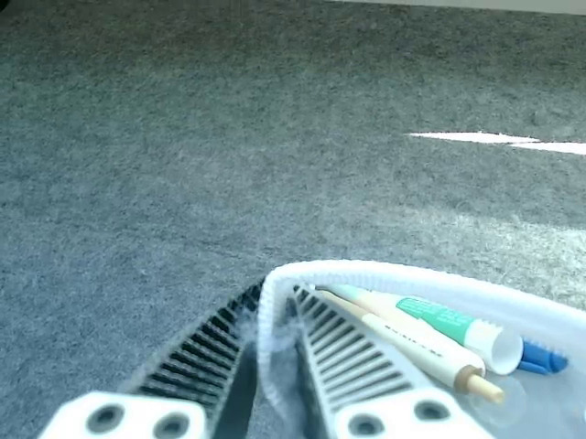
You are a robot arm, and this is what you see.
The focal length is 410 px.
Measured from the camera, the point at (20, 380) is 11.4 inches away.
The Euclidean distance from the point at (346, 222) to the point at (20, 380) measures 10.1 inches.
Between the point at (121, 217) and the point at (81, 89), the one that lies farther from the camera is the point at (81, 89).
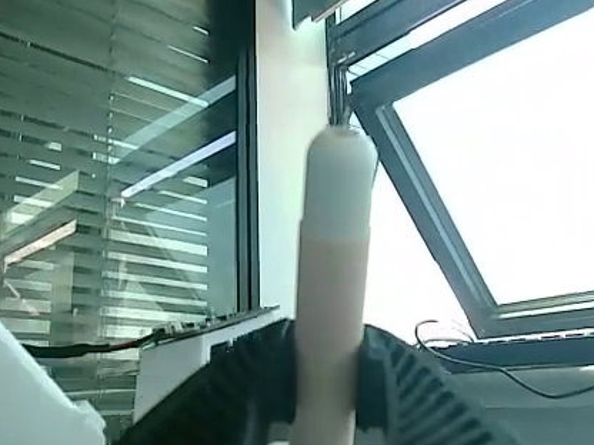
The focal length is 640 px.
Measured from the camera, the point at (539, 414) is 19.4 inches away.
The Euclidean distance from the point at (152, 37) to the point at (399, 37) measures 13.3 inches.
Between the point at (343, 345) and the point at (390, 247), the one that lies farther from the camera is the point at (390, 247).
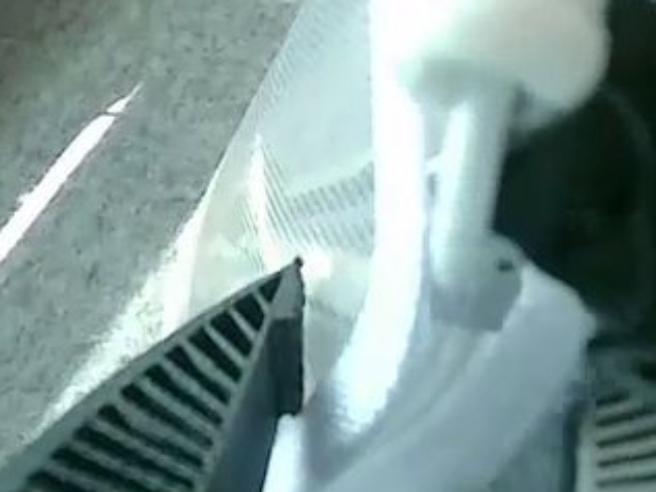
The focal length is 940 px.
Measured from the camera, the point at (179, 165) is 13.7 inches away.
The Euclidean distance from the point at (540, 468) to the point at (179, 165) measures 6.8 inches.
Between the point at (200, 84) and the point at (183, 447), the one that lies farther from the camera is the point at (200, 84).
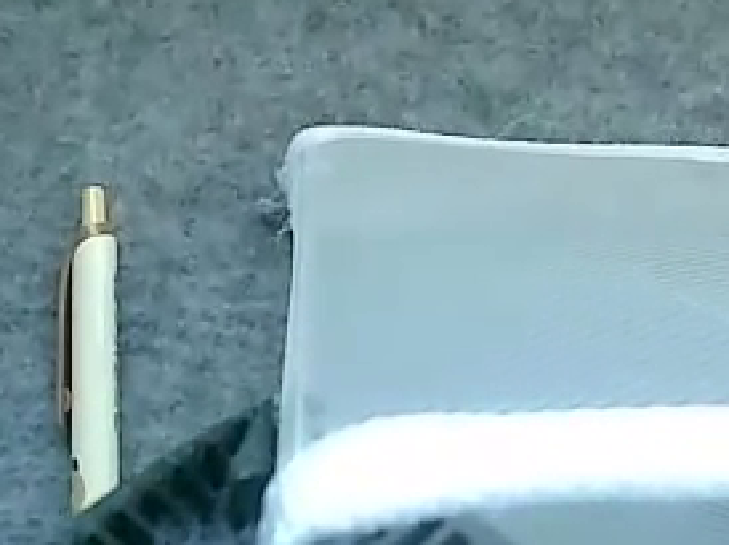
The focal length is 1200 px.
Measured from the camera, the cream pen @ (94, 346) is 10.5 inches away.
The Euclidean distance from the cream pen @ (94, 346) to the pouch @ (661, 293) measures 4.8 inches.
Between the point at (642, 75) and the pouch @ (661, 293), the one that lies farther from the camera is the point at (642, 75).
